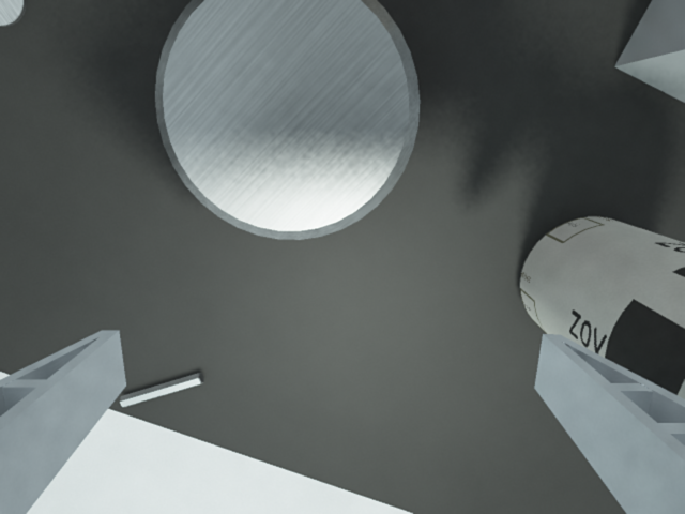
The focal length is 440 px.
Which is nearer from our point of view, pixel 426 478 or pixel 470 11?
pixel 470 11

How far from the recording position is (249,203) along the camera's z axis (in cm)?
14.5

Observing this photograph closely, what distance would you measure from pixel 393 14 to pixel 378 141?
0.187 ft

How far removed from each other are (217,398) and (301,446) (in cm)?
4.7

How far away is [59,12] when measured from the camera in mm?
161

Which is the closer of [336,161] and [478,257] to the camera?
[336,161]

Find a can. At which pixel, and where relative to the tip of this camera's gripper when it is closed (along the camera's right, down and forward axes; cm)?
[287,110], offset (-1.5, -7.1, 3.0)

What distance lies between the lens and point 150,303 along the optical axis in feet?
0.633

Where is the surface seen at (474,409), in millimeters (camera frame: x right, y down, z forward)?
(62, 72, 207)

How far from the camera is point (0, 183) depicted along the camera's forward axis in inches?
7.04

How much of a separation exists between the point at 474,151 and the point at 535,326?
0.082 metres

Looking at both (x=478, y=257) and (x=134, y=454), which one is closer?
(x=478, y=257)

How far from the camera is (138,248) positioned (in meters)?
0.186

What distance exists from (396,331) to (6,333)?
0.575 ft

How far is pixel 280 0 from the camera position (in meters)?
0.129

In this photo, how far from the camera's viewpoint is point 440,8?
0.160m

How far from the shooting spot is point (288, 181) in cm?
14.3

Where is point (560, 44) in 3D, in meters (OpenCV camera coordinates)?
(0.081, -0.079, 0.164)
